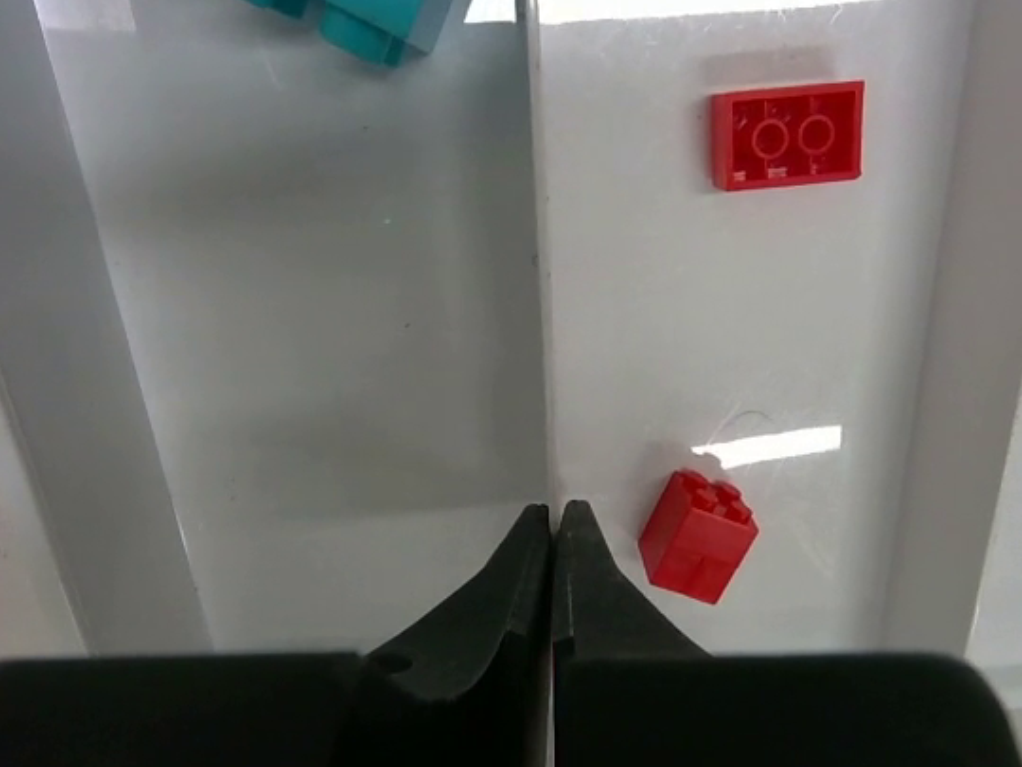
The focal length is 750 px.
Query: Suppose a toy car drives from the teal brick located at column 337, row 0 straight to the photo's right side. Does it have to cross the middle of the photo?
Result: yes
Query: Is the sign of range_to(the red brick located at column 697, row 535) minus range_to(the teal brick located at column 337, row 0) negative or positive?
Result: positive
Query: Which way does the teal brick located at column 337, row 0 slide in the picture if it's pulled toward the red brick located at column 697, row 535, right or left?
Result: right
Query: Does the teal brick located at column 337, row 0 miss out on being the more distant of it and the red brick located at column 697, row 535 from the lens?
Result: yes
